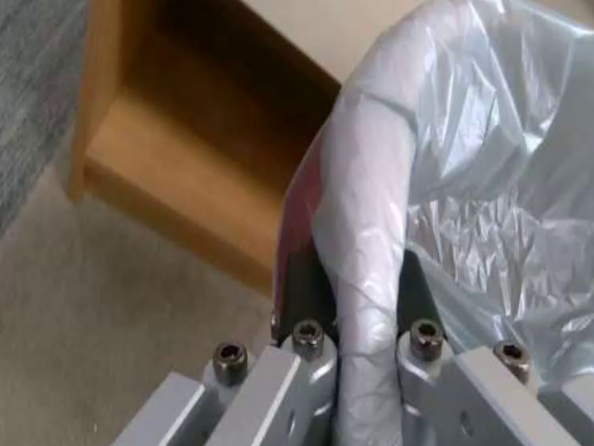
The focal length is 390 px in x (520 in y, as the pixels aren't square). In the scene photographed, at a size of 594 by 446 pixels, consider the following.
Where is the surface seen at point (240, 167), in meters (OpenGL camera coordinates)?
(-0.072, 0.052, -0.500)

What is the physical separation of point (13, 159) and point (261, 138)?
0.935 feet

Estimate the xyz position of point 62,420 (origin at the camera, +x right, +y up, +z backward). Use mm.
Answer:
(-218, -138, -364)

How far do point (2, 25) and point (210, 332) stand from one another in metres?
0.380

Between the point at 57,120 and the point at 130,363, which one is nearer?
the point at 130,363

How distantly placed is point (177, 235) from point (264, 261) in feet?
0.356

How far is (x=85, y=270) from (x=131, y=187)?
0.280ft

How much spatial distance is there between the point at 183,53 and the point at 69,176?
0.623ft

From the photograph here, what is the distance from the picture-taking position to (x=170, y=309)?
1.496 feet

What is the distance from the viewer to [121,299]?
0.433 m

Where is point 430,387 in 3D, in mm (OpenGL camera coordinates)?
(30, -28, -86)

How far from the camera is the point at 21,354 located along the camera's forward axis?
14.51 inches

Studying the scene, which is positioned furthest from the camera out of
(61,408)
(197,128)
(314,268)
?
(197,128)

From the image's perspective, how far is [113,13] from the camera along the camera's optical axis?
323 millimetres

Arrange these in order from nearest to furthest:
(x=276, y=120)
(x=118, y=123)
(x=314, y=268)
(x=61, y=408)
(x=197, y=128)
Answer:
(x=314, y=268) < (x=61, y=408) < (x=118, y=123) < (x=197, y=128) < (x=276, y=120)

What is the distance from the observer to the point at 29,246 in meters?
0.407

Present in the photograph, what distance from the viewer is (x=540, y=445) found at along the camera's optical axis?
6.1 cm

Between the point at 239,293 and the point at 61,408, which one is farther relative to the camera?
the point at 239,293

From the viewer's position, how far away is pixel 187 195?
44.5cm

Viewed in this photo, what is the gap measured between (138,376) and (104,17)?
0.865ft

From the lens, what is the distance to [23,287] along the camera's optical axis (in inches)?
15.38

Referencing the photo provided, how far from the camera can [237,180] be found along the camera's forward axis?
49.1 cm
